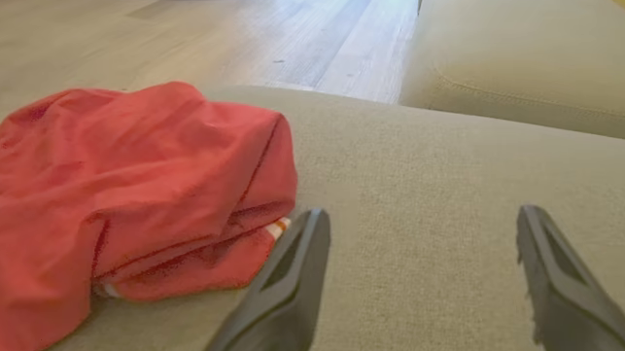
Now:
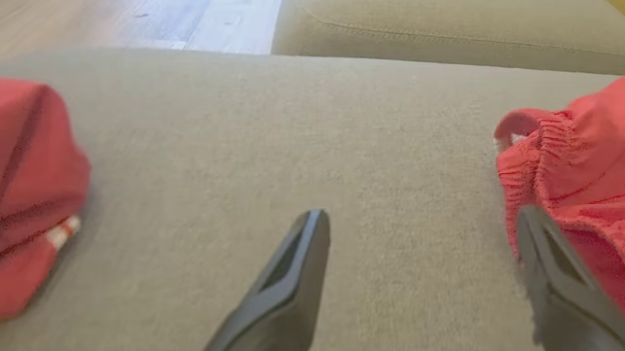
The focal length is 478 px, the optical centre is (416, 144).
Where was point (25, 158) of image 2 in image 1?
[263, 166]
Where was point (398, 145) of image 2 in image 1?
[533, 197]
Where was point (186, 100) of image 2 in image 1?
[354, 137]
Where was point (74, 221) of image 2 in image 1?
[286, 220]
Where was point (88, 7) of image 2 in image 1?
[235, 50]
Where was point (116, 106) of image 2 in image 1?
[301, 136]
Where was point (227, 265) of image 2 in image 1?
[399, 275]
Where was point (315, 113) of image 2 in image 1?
[460, 160]
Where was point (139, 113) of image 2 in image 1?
[319, 143]
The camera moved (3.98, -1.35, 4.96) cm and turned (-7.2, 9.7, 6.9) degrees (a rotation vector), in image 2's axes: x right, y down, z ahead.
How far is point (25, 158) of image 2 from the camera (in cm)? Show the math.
Same point in image 1: (263, 166)
Lens distortion: too large to triangulate
Estimated depth ≈ 20.6 cm
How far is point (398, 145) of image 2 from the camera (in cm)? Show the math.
Same point in image 1: (533, 197)
Lens distortion: small
With the camera's turn undone = (533, 197) rotated by (7.2, -9.7, -6.9) degrees = (451, 127)
Shift in x = 451 − 398 = 53 px
Pixels from centre = 451 − 416 = 35 px
Depth = (focal length × move right − pixels from centre × move ahead) / shift = (478 × 3.98 − 35 × 4.96) / 53 = (1902.44 − 173.6) / 53 = 1728.84 / 53 = 32.6 cm
